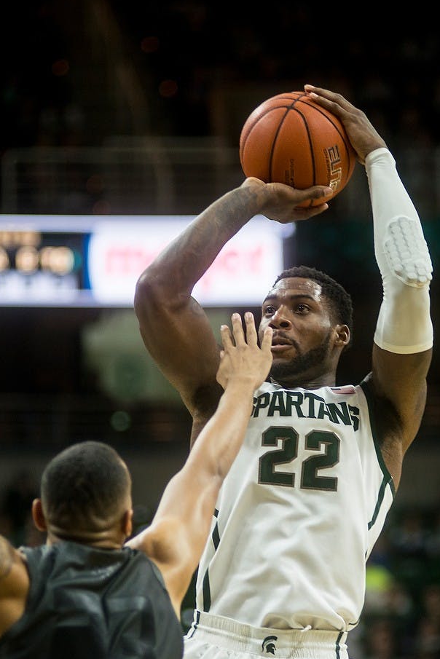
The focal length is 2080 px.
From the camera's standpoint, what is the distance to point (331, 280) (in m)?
8.09

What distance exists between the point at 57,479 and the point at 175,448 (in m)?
22.4

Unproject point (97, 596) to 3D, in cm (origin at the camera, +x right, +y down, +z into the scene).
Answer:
(-29, 64, 498)

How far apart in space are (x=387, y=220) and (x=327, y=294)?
1.96 ft

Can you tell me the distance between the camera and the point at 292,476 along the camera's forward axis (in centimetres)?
709

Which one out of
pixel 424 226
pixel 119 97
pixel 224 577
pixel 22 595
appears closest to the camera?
pixel 22 595

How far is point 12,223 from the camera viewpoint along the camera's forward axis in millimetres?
24730

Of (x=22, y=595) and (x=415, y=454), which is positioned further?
(x=415, y=454)

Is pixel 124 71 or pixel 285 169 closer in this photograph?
pixel 285 169

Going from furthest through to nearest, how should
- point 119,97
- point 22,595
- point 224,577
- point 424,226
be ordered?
1. point 119,97
2. point 424,226
3. point 224,577
4. point 22,595

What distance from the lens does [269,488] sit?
7064mm

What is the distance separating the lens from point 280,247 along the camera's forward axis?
24204 millimetres

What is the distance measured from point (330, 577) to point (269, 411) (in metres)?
0.77

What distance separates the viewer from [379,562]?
21859mm

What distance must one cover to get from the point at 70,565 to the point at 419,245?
8.92ft

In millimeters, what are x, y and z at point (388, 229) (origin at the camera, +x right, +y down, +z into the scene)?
(602, -359, 7438)

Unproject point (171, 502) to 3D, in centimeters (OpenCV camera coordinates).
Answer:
(-13, 46, 551)

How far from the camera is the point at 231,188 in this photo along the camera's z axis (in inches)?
1006

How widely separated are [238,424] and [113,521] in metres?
0.86

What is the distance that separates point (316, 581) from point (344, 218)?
1999 cm

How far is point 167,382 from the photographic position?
101ft

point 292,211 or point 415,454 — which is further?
point 415,454

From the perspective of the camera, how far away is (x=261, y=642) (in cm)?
678
